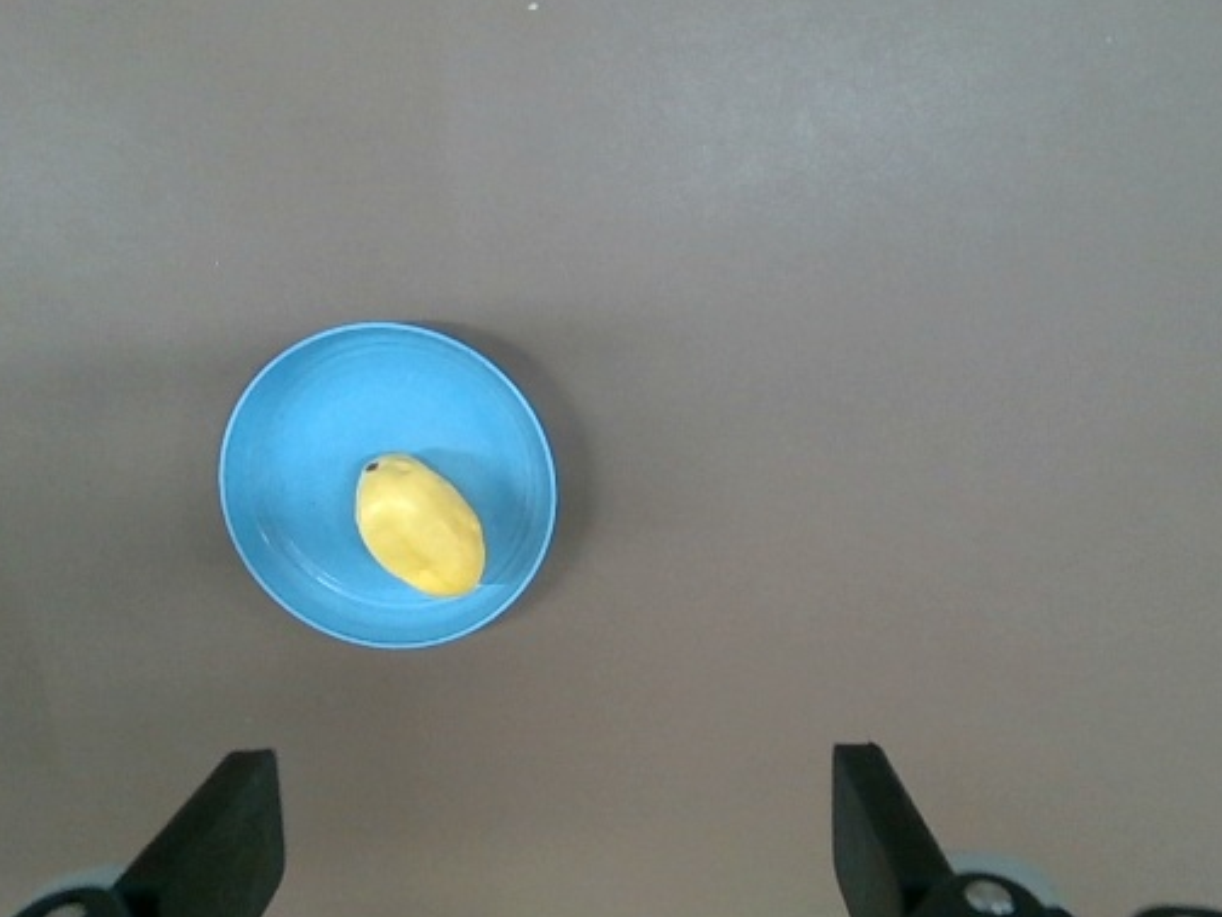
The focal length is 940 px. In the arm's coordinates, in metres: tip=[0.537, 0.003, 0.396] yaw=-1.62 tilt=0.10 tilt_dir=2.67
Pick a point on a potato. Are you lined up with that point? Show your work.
Potato: at (423, 525)
Going straight down, the gripper lands at: (622, 383)
Offset right in the image: about -0.109 m
Offset up in the image: about -0.068 m
Image right, in the arm's axes = (cos(yaw), sin(yaw)) = (cos(-1.62), sin(-1.62)) = (-0.049, -0.999)
Image up, in the arm's axes = (-sin(yaw), cos(yaw)) = (0.999, -0.049)
Move = offset right * image right + offset up * image up = -0.109 * (-0.049, -0.999) + (-0.068) * (0.999, -0.049) = (-0.063, 0.112) m
Target = tip + move = (0.537, 0.003) + (-0.063, 0.112) = (0.474, 0.115) m
Distance to move = sqrt((-0.063)^2 + 0.112^2) = 0.129 m
Lined up (within 0.02 m)? 0.129 >= 0.02, so no
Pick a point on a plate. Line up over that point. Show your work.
Plate: at (277, 491)
Going straight down, the gripper lands at: (622, 383)
Offset right in the image: about -0.209 m
Offset up in the image: about -0.063 m
Image right, in the arm's axes = (cos(yaw), sin(yaw)) = (cos(-1.62), sin(-1.62)) = (-0.049, -0.999)
Image up, in the arm's axes = (-sin(yaw), cos(yaw)) = (0.999, -0.049)
Move = offset right * image right + offset up * image up = -0.209 * (-0.049, -0.999) + (-0.063) * (0.999, -0.049) = (-0.053, 0.212) m
Target = tip + move = (0.537, 0.003) + (-0.053, 0.212) = (0.484, 0.215) m
Distance to move = sqrt((-0.053)^2 + 0.212^2) = 0.219 m
Lined up already (within 0.02 m)? 0.219 >= 0.02, so no
